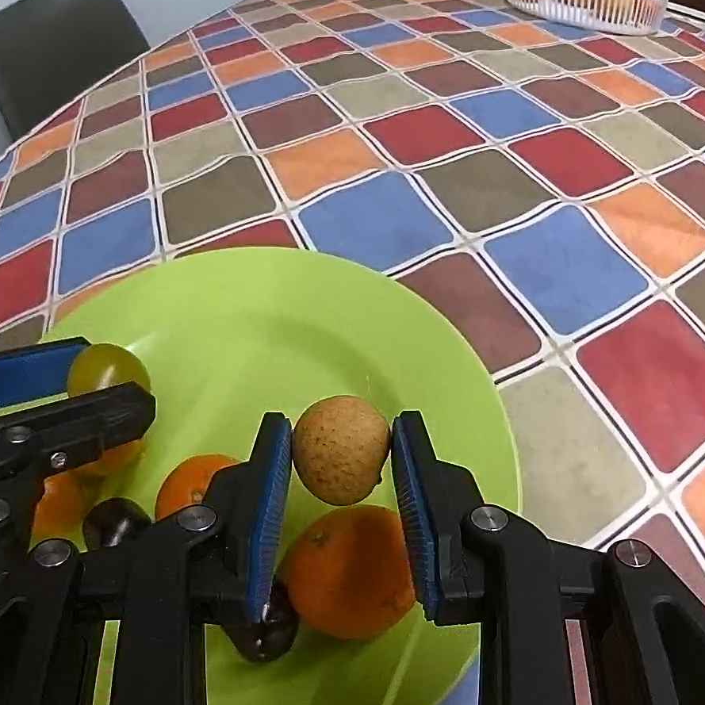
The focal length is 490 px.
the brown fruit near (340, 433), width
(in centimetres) It measures about 2.3 centimetres.
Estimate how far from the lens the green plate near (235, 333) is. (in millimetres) It's about 209 millimetres away.
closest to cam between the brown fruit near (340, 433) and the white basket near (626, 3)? The brown fruit is in front.
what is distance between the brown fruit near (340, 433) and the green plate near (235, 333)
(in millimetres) Roughly 109 millimetres in a straight line.
